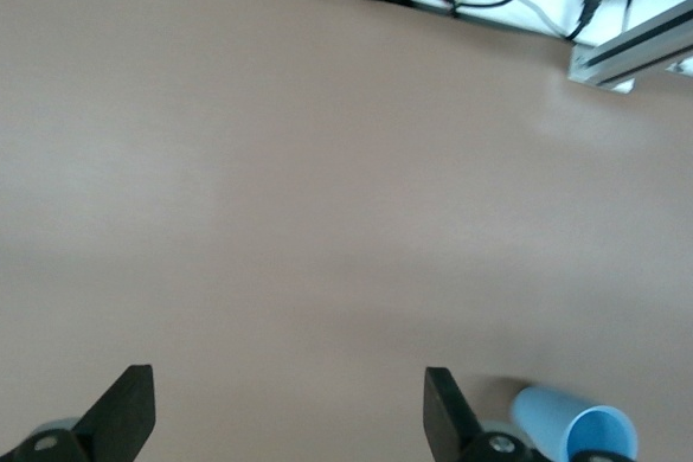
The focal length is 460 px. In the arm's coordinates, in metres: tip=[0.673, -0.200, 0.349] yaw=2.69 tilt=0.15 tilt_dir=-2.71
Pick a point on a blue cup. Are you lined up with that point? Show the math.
Blue cup: at (565, 423)
Going straight down, the gripper lands at: (278, 287)
Gap right in the image ≈ 0.276 m
Gap up in the image ≈ -0.131 m
Image right, in the arm's axes = (cos(yaw), sin(yaw)) = (cos(2.69), sin(2.69)) = (-0.900, 0.436)
Image up, in the arm's axes = (-sin(yaw), cos(yaw)) = (-0.436, -0.900)
Move = gap right · image right + gap up · image up = 0.276 · (-0.900, 0.436) + (-0.131) · (-0.436, -0.900) = (-0.191, 0.238) m
Target = tip + move = (0.673, -0.200) + (-0.191, 0.238) = (0.482, 0.038) m
Length of the move = √((-0.191)² + 0.238²) = 0.305 m
Lined up (within 0.02 m)? 0.305 ≥ 0.02, so no
